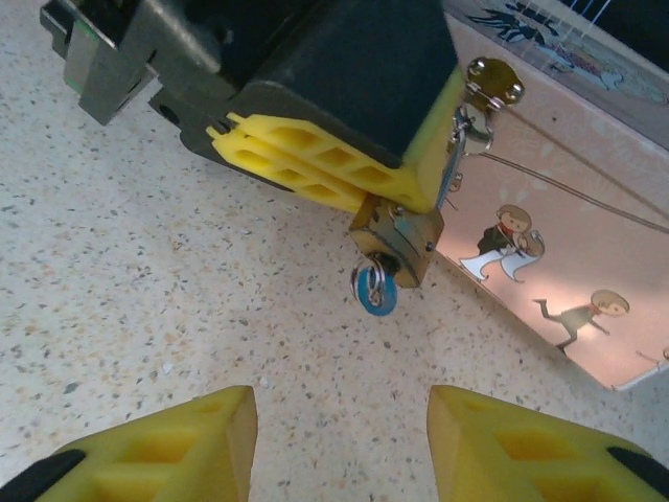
**Question:** If you pull the pink tin near (564, 240) toward the centre of the photo, on which side of it are you, right or left? Format: JSON
**Answer:** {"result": "left"}

**Question:** To set a cup down as far from the pink tin near (564, 240) as possible, which side of the image should it go on, right or left? Format: JSON
**Answer:** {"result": "left"}

